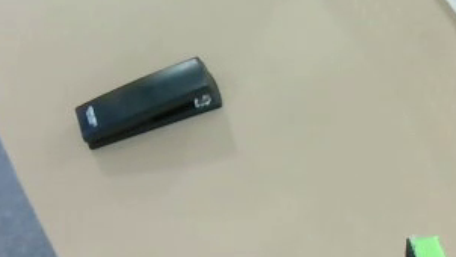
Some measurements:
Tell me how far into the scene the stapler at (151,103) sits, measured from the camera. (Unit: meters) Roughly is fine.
About 0.43 m from the camera.

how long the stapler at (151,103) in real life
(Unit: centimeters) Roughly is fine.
Estimated 11 cm.

